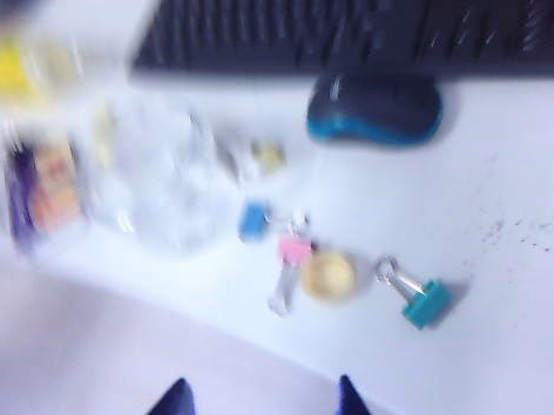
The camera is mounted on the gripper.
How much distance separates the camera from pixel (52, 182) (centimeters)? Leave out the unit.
48.6
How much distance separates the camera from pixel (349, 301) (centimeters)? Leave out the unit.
31.9
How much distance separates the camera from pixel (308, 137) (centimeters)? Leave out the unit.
39.7
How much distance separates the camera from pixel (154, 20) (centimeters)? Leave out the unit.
52.4
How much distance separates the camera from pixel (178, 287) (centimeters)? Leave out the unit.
38.0
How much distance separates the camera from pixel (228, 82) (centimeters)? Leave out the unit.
46.8
